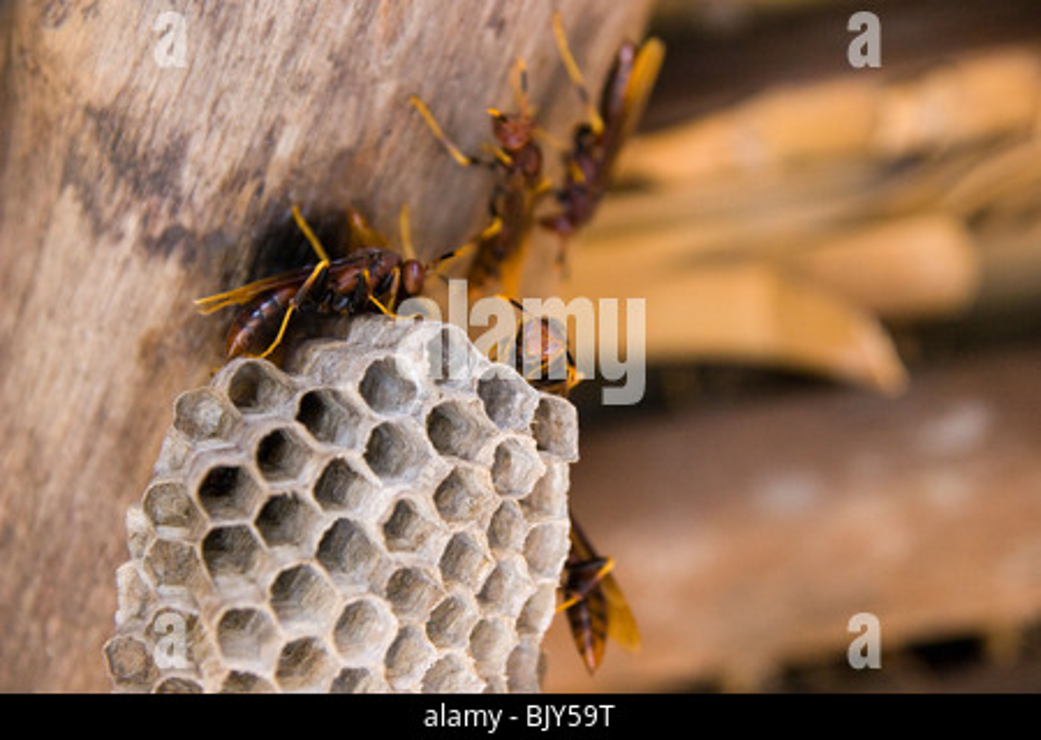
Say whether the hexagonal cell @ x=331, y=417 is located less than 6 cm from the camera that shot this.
Nope
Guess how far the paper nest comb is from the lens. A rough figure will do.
14 cm
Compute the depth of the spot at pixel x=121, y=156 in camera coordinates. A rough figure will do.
14 cm
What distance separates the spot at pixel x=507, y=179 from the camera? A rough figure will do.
16 cm
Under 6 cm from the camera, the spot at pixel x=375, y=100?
Nope
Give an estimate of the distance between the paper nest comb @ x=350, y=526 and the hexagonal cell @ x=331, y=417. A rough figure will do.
1 cm
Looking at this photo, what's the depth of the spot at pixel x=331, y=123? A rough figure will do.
14 cm
